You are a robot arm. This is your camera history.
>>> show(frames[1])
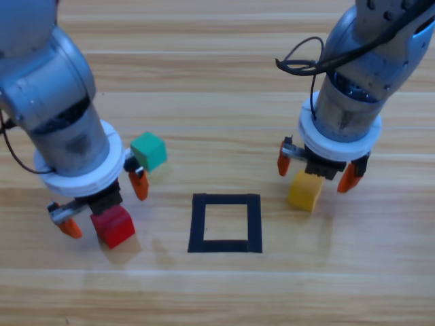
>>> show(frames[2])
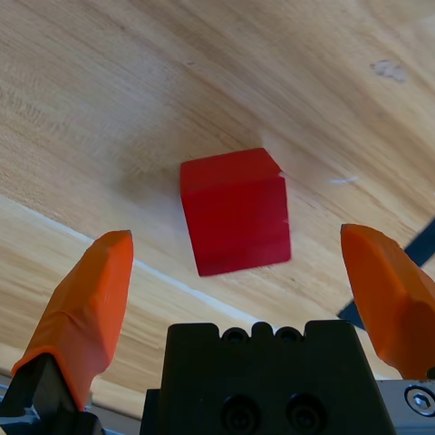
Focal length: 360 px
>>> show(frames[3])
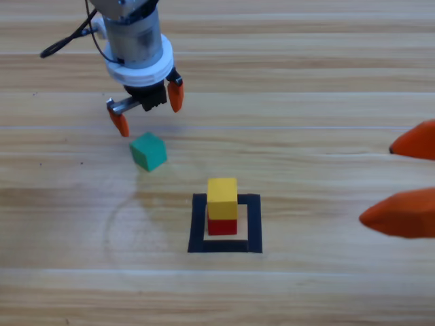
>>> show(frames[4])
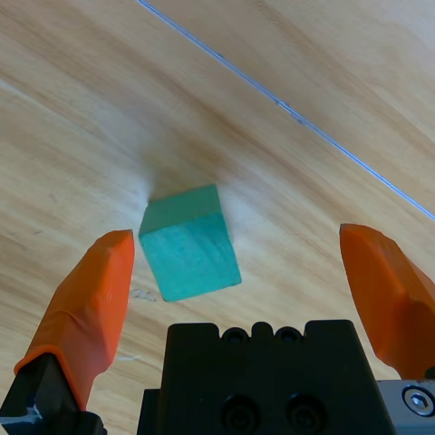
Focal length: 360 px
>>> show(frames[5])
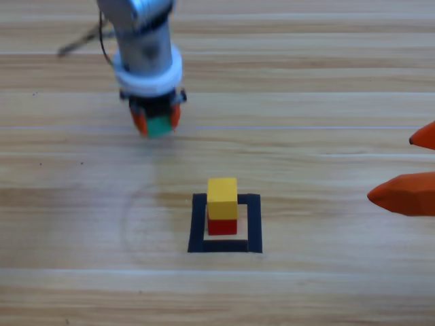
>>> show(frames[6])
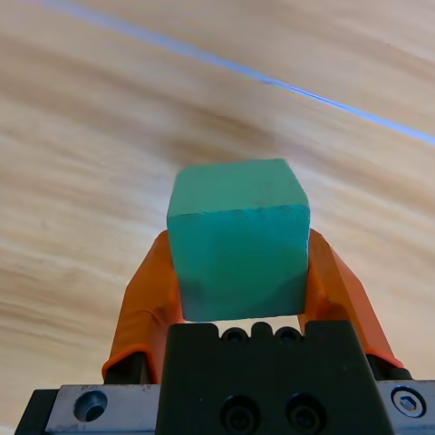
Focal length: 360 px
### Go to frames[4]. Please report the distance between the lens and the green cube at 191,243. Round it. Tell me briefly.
Looks like 17 cm.

